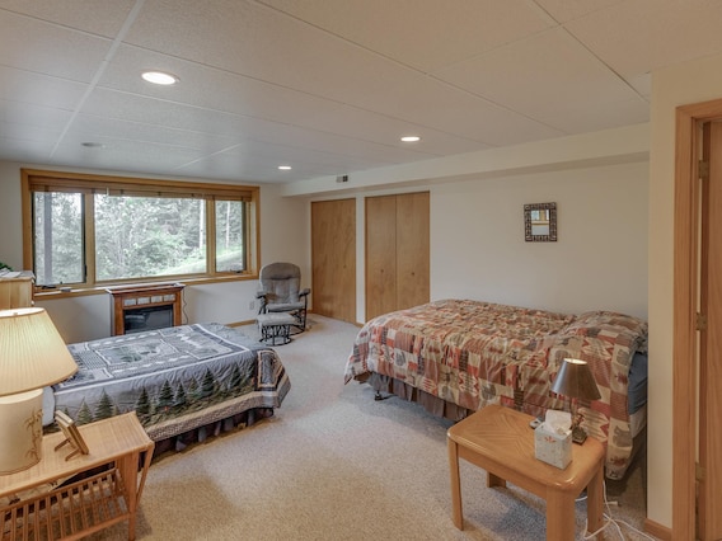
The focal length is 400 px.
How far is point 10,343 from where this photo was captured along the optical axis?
4.94 ft

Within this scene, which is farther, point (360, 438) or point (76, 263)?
point (76, 263)

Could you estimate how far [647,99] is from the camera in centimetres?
246

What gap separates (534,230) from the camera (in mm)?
4227

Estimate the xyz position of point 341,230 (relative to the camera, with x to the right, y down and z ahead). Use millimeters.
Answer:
(-327, -649, 6460)

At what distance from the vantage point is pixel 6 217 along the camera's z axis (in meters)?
4.24

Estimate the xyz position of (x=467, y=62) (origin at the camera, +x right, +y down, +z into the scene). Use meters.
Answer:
(0.48, -0.96, 1.86)

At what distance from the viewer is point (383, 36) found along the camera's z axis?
1574 mm

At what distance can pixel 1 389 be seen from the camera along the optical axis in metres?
1.44

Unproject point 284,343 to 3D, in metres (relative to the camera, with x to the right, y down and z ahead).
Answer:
(-1.03, 0.97, 5.29)

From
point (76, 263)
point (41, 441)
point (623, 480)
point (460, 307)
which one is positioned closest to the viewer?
point (41, 441)

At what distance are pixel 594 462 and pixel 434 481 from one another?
0.94 meters

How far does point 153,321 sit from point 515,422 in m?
4.64

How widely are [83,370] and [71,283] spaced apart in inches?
109

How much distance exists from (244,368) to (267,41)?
88.3 inches

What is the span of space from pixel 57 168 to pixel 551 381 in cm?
547

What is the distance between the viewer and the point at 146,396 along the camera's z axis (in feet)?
8.29

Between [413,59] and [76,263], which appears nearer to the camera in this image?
[413,59]

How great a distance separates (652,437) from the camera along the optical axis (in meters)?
2.01

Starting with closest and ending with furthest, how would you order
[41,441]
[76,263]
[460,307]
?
[41,441], [460,307], [76,263]

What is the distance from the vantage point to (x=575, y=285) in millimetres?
3990

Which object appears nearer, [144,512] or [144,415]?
[144,512]

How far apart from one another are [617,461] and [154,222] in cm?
565
